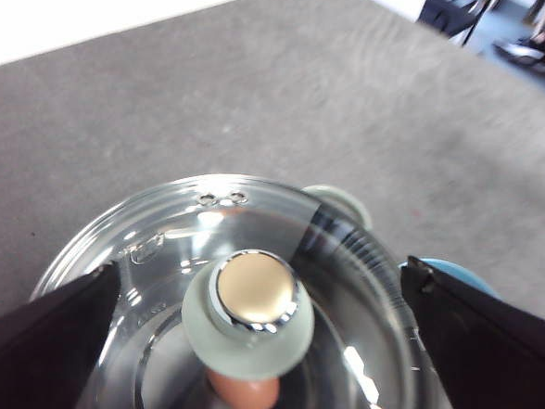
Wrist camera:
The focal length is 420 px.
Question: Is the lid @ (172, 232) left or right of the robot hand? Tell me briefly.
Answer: Should be left.

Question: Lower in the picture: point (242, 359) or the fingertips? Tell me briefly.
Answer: Point (242, 359) is lower in the picture.

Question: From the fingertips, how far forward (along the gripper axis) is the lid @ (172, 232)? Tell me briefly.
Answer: Estimated 0.172 meters.

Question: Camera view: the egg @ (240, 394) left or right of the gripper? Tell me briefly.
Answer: Left, that's it.

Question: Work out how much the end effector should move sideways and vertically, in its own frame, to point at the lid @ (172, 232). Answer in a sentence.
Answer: It's 0.067 meters to the left and 0.068 meters down in the gripper's frame.

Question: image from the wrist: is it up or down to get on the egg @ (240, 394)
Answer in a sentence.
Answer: The gripper should go down.

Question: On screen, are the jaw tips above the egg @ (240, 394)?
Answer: Yes.

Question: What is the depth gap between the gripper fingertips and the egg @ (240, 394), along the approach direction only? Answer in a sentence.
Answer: I'd say 0.115 meters.

